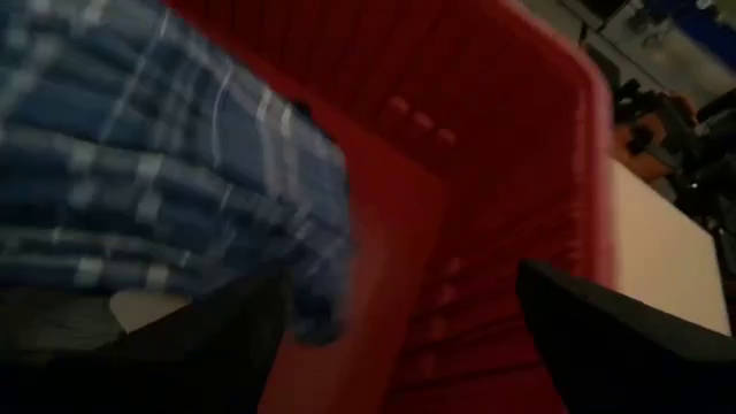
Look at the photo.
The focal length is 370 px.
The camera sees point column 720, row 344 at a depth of 6.0 cm.
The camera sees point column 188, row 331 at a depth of 6.5 cm.
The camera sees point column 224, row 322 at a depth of 7.0 cm.
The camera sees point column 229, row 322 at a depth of 7.1 cm.
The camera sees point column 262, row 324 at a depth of 8.7 cm.
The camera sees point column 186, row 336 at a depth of 6.3 cm.
